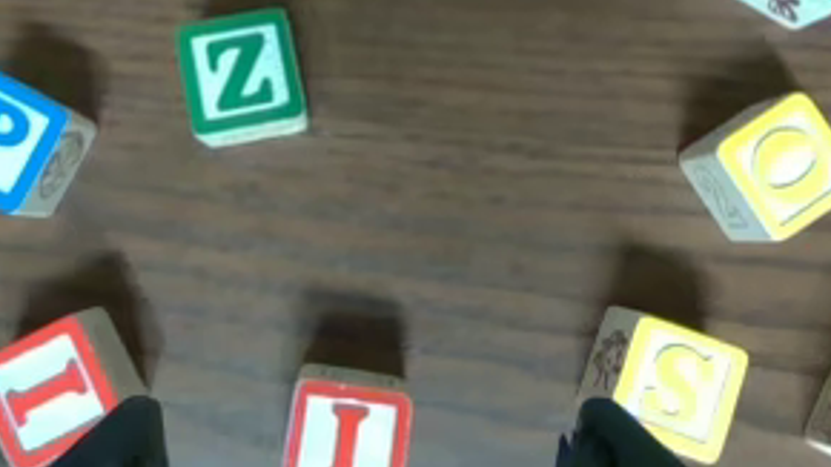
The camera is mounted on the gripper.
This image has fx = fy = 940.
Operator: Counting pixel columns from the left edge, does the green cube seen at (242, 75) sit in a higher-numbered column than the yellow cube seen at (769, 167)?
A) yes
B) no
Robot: B
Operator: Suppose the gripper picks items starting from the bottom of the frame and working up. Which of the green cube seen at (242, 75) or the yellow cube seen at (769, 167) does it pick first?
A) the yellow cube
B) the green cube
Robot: A
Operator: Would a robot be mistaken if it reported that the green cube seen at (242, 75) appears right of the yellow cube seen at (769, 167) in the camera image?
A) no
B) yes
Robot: B
